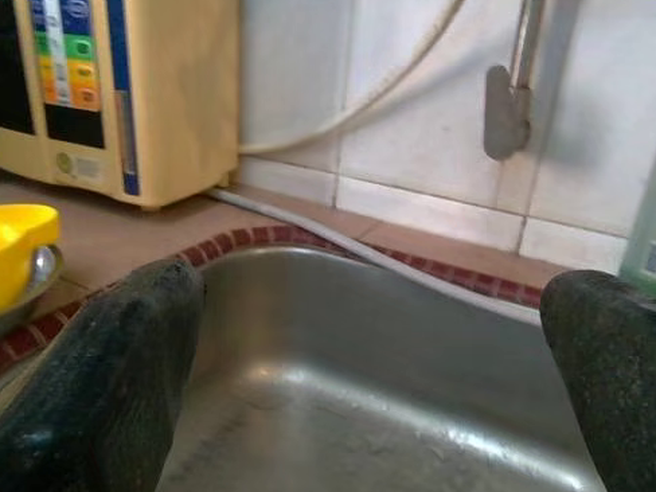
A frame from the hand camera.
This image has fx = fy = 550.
Determine whether the spot at pixel (265, 233) or the spot at pixel (289, 487) is closer to the camera.
The spot at pixel (289, 487).
I need to know which is nearer the camera, the spot at pixel (375, 299) or the spot at pixel (307, 121).
The spot at pixel (375, 299).
In this picture, how far from the camera is the spot at pixel (402, 412)?
49.4 cm.
I'd like the distance from the camera to the spot at pixel (249, 389).
51.3 cm.
depth from camera for the spot at pixel (112, 366)
6.3 cm.
Give an estimate of the distance between the spot at pixel (289, 487) and the spot at pixel (249, 389).
10.7 cm.
Length of the straight line joining the spot at pixel (307, 121) and the spot at pixel (402, 412)?
30.5 cm.
